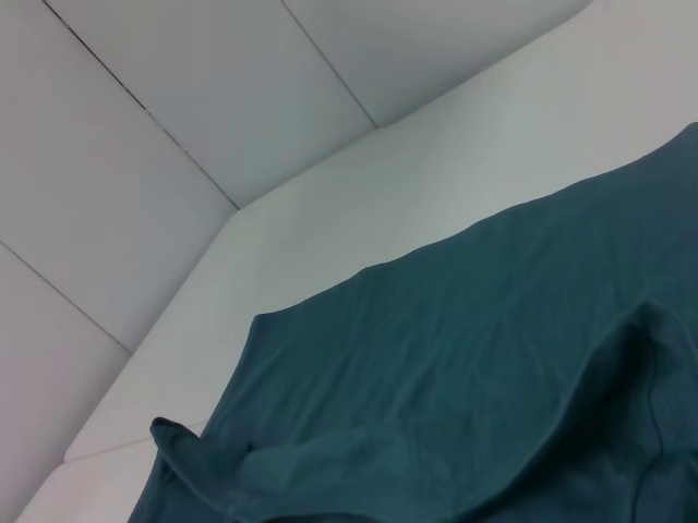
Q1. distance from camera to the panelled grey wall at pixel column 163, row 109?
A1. Around 1.23 meters.

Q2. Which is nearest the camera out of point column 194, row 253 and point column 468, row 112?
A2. Point column 468, row 112.

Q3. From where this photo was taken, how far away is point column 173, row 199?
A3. Around 1.25 meters.

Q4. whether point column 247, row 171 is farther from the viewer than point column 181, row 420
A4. Yes.

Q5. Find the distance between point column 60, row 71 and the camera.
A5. Around 1.14 meters.

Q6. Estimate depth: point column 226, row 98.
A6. Around 1.17 meters.

